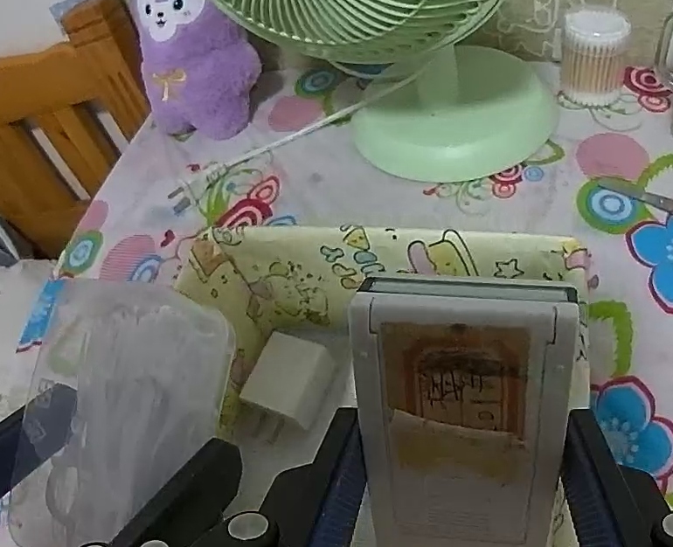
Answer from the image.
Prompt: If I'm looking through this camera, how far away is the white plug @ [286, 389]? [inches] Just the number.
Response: 11.5

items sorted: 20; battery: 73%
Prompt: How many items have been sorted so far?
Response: 20 items have been sorted so far.

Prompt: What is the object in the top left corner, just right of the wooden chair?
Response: A plush toy

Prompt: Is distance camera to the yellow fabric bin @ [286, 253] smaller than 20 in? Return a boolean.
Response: True

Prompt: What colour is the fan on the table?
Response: Light green

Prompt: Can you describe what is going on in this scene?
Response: A black gripper is holding a worn, pale grey device or case over a patterned bin on a table with a colourful floral cloth. A white charger and a clear plastic box are nearby, and a fan, a plush toy and a container of cotton swabs stand farther back. A wooden chair is at the left.

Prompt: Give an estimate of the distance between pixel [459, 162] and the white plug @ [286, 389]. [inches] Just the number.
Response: 8.3

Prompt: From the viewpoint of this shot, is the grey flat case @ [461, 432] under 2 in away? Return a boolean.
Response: False

